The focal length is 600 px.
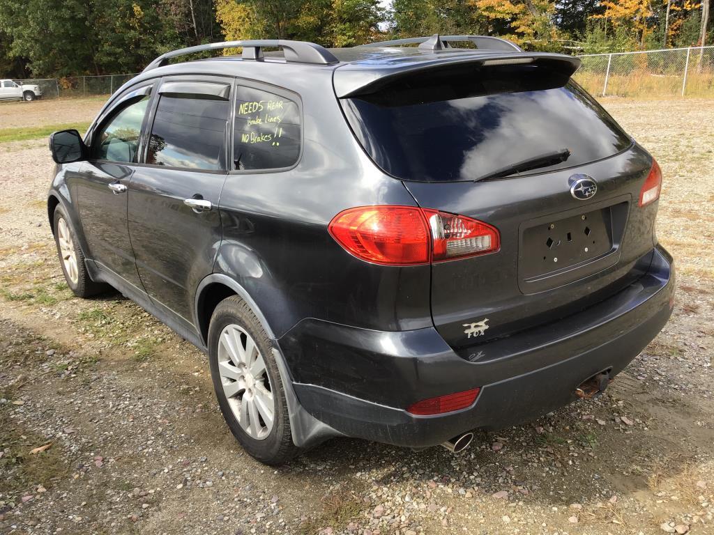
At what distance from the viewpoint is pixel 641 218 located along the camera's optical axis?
2.70m

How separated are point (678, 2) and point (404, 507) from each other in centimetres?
4303

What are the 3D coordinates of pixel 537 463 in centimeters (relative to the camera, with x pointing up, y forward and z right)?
(-91, 278, 84)

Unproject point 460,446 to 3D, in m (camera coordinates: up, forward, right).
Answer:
(-0.71, 2.37, 0.41)

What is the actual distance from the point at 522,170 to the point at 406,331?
0.77m

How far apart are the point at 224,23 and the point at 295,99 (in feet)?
160

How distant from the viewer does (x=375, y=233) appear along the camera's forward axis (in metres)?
2.08

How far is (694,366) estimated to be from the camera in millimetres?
3582

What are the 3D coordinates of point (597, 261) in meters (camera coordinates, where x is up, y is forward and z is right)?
(0.02, 2.50, 1.01)

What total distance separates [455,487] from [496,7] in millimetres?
36822

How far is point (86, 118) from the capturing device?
27609 millimetres

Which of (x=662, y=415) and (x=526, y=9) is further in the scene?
(x=526, y=9)

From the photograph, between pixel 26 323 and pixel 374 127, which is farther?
pixel 26 323

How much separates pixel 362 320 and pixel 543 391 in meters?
0.77

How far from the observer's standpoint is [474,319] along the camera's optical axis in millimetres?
2186

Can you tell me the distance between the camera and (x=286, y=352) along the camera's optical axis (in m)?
2.42

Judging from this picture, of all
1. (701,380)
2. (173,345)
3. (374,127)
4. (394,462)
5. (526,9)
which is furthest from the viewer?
(526,9)

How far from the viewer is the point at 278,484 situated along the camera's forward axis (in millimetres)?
2717

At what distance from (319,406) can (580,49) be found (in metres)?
34.7

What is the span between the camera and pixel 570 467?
2.74 metres

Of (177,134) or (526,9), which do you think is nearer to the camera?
(177,134)

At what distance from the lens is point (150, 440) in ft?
10.2

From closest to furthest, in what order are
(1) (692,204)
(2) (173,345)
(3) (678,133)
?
(2) (173,345) → (1) (692,204) → (3) (678,133)
